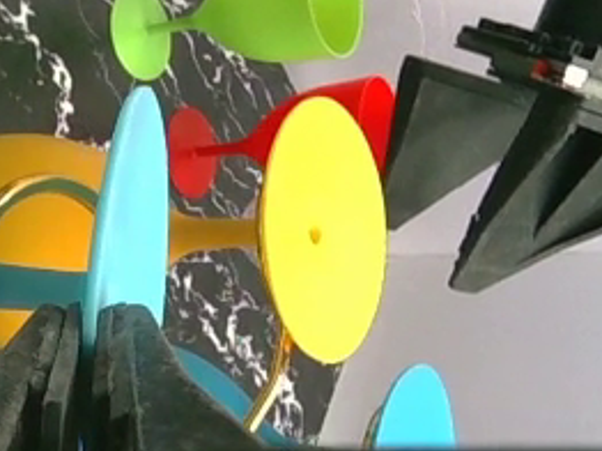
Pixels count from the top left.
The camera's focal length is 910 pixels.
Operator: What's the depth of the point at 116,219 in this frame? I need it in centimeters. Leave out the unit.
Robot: 13.7
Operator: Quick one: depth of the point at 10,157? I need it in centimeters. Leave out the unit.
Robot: 30.1
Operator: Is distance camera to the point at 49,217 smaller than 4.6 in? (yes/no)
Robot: no
